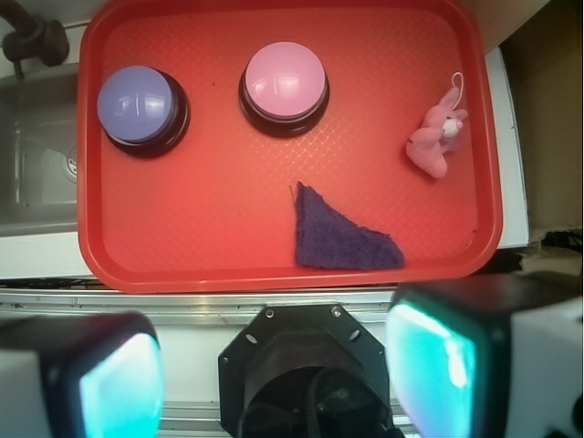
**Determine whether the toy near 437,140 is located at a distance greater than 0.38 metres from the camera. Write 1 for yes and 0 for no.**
0

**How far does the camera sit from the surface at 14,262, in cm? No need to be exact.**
Around 29 centimetres

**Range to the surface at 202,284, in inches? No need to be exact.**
Around 11 inches

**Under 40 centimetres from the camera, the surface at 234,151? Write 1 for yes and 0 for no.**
1

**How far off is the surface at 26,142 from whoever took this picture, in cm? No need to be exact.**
Around 30 centimetres

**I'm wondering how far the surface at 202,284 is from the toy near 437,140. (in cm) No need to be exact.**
Around 26 centimetres

